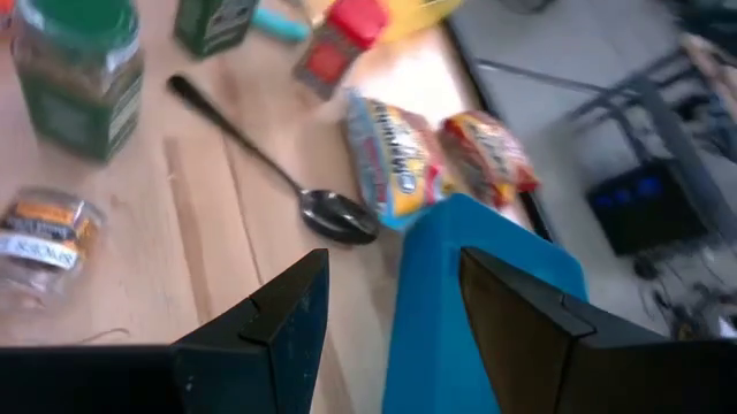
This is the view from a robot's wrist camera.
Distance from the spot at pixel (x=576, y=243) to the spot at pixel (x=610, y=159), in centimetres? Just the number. 113.4
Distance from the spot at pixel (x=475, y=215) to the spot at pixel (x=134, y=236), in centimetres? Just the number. 27.3
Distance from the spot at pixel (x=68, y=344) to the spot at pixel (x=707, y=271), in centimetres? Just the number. 360.4
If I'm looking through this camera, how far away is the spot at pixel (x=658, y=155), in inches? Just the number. 99.6
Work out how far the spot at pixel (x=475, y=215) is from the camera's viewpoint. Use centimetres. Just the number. 34.8
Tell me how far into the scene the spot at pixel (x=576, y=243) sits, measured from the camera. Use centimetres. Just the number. 227.3
